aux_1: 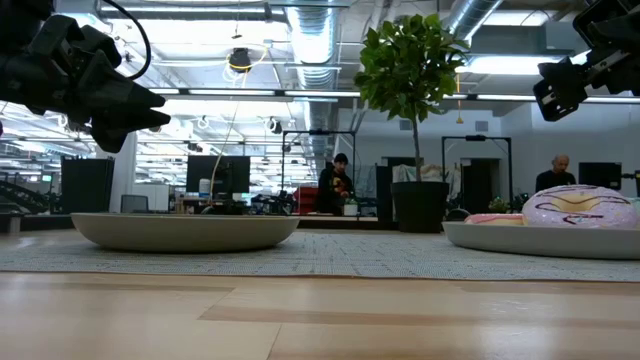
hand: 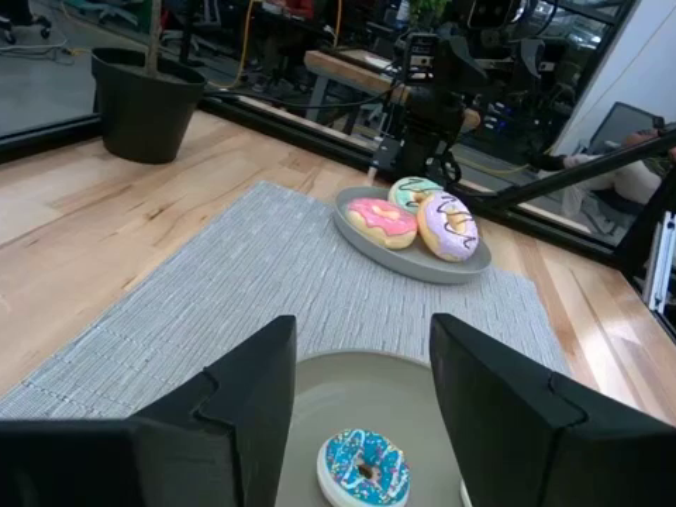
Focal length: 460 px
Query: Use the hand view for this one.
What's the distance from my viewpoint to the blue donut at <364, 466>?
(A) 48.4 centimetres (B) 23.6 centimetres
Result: (B) 23.6 centimetres
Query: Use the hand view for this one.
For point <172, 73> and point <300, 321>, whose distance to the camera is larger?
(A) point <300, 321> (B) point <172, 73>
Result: (B) point <172, 73>
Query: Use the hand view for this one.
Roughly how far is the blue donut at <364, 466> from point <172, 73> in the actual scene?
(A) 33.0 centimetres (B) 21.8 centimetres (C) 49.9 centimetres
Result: (C) 49.9 centimetres
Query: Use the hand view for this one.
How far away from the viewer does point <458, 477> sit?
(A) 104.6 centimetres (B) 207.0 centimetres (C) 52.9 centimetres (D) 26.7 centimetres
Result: (D) 26.7 centimetres
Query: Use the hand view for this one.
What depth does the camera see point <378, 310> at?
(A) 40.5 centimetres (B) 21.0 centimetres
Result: (A) 40.5 centimetres
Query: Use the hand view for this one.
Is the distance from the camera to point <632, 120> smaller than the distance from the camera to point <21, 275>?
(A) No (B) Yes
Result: (A) No
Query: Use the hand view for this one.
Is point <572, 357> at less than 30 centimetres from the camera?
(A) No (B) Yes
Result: (A) No
